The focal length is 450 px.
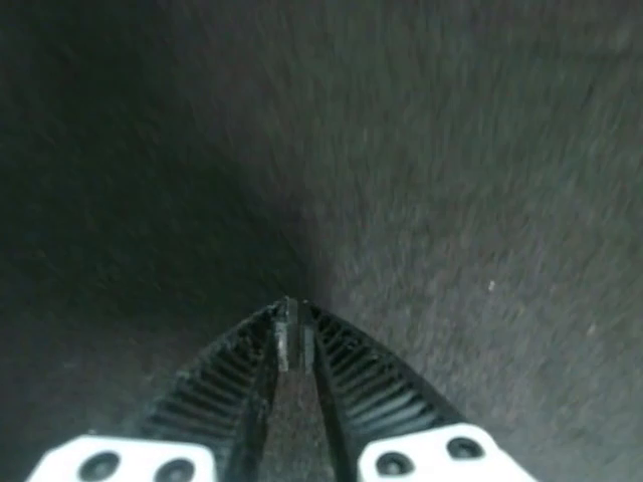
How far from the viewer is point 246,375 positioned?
0.10 metres

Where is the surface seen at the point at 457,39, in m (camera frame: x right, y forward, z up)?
(0.038, 0.135, 0.060)

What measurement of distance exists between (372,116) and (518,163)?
4.8 centimetres

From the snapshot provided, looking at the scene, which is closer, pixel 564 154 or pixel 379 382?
pixel 379 382

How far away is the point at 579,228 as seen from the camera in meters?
0.14

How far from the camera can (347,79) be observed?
0.14 meters

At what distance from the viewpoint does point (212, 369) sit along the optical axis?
9.9 cm

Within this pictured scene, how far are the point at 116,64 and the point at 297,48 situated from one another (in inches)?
2.06

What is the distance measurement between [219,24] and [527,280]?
0.12 meters

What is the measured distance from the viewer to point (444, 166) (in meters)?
0.14

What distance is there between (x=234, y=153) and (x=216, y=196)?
1.4 centimetres

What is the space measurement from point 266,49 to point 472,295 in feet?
0.32

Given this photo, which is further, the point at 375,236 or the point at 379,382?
the point at 375,236

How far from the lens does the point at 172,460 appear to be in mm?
73

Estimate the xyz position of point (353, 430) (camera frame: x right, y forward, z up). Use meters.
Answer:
(0.004, 0.085, -0.035)

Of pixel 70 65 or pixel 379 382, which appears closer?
pixel 379 382

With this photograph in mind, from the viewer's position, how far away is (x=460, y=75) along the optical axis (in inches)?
5.37

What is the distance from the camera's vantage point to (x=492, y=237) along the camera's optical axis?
0.14 m

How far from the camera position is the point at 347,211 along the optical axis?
14.0 centimetres

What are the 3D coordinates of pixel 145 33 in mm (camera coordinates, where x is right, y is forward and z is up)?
(-52, 129, 59)

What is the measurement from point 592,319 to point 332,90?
0.11 m
